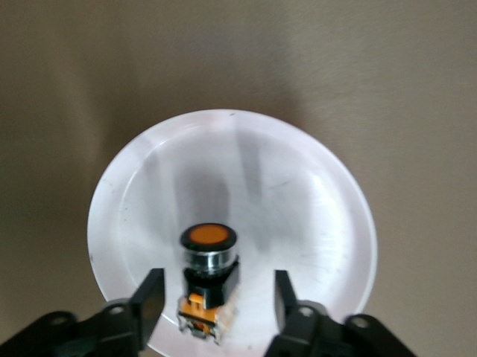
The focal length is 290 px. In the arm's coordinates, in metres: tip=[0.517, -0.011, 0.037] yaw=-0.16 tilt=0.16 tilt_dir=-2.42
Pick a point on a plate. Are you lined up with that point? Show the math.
Plate: at (242, 170)
Where the gripper would land: (222, 280)
Offset right in the picture: about 0.010 m
Offset up in the picture: about 0.058 m
Picture right, in the arm's axes = (cos(yaw), sin(yaw)) = (cos(-0.16), sin(-0.16)) = (0.987, -0.159)
Picture up, in the arm's axes = (-sin(yaw), cos(yaw)) = (0.159, 0.987)
Move = offset right * picture right + offset up * picture up = 0.010 * (0.987, -0.159) + 0.058 * (0.159, 0.987) = (0.019, 0.056) m
New position = tip + move = (0.517, -0.011) + (0.019, 0.056) = (0.536, 0.045) m
Length of the move = sqrt(0.019^2 + 0.056^2) = 0.059 m
Lined up (within 0.02 m)? 0.059 >= 0.02, so no
